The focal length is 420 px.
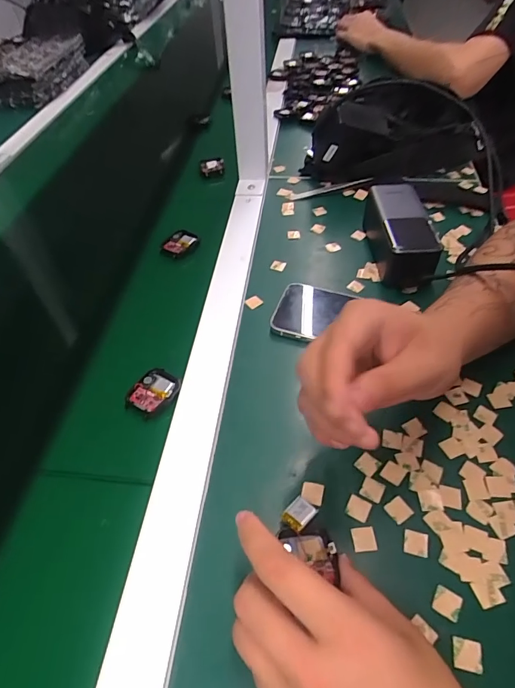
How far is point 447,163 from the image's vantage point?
2.040 ft

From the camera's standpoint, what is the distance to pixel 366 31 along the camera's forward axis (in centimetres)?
98.0

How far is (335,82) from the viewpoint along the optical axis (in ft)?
2.851

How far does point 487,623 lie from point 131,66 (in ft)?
4.860

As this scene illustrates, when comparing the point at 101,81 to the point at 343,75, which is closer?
the point at 343,75

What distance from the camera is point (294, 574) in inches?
8.21

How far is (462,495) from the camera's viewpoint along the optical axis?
12.34 inches

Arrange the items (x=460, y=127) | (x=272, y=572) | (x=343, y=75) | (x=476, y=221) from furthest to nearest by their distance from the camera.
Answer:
(x=343, y=75), (x=460, y=127), (x=476, y=221), (x=272, y=572)

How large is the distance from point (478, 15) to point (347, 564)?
2.085m

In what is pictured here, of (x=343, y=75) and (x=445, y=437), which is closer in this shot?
(x=445, y=437)

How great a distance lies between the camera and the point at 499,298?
0.326 metres

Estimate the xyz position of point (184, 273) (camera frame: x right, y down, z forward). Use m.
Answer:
(-0.088, -0.084, 0.507)

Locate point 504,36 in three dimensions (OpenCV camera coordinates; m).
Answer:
(0.443, -0.551, 0.758)

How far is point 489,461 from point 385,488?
87 millimetres

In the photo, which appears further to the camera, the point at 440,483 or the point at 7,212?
the point at 7,212

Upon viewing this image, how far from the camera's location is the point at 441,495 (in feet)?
1.028

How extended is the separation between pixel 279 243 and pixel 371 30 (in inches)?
31.07

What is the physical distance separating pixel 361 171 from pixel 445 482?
0.432 m

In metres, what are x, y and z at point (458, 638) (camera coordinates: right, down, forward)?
(0.122, 0.179, 0.257)

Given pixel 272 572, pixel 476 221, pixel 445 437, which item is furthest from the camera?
pixel 476 221

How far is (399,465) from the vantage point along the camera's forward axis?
33.0 centimetres

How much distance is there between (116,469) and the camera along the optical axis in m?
0.342

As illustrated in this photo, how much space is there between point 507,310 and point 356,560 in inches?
8.76
